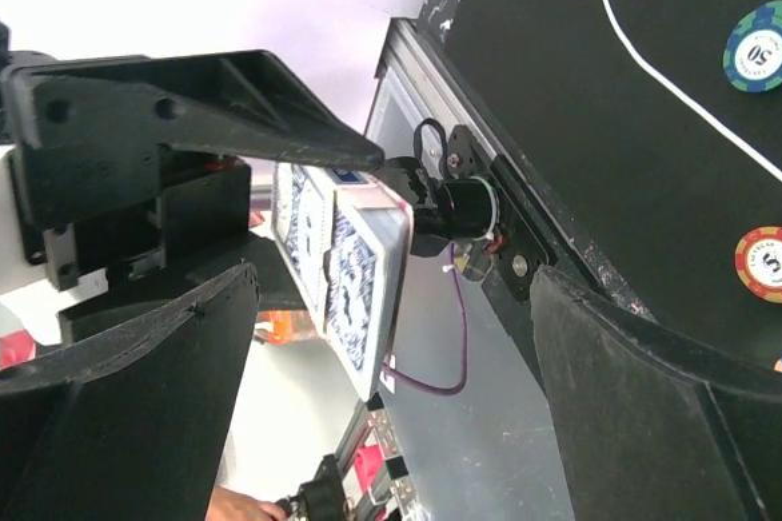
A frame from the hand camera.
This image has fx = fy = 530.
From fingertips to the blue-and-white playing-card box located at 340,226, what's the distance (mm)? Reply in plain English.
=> From the end effector fingertips to the blue-and-white playing-card box located at 340,226 it is 42 millimeters.
